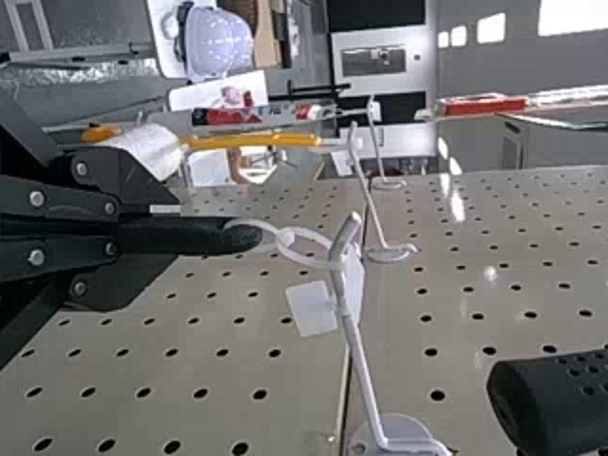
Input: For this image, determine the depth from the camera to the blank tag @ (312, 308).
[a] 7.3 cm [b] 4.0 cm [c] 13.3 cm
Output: c
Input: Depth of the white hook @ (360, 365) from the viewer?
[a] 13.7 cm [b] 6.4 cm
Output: a
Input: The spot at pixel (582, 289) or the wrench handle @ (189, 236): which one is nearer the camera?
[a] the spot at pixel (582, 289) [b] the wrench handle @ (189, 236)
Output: b
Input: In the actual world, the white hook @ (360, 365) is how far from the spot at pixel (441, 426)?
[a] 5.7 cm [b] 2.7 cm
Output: a
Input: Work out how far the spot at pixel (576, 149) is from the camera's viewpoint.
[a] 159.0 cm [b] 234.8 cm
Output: b
